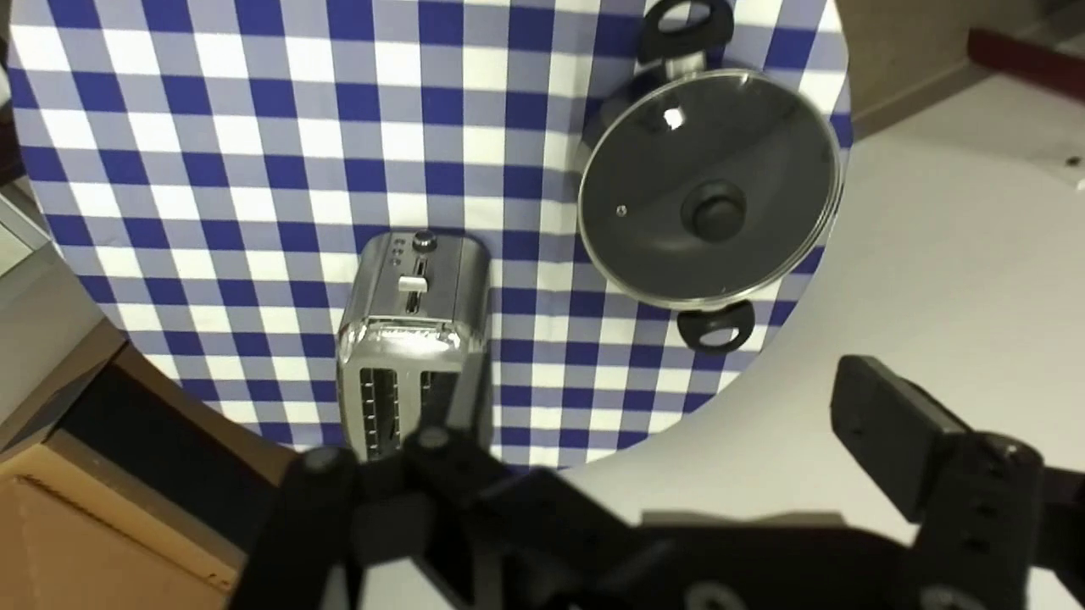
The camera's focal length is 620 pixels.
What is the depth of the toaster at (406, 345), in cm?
59.1
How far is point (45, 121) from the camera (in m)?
0.644
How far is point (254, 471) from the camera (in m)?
1.139
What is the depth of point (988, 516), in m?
0.090
